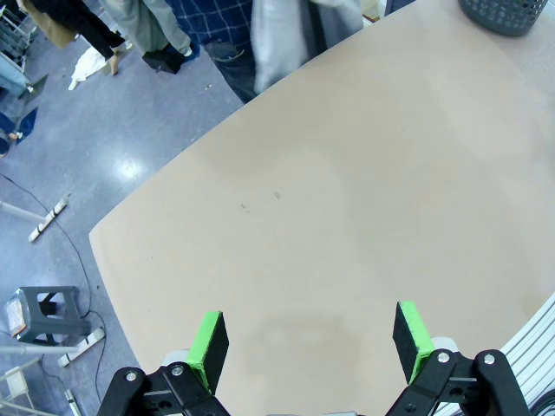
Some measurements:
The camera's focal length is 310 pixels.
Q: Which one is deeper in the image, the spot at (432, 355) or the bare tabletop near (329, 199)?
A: the bare tabletop near (329, 199)
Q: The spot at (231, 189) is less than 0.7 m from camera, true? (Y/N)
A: Y
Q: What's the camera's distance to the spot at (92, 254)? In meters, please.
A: ~1.61 m
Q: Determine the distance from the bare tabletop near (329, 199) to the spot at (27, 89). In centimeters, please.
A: ~347 cm
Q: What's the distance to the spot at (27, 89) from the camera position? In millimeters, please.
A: ~2324 mm
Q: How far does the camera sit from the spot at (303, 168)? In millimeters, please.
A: ~489 mm
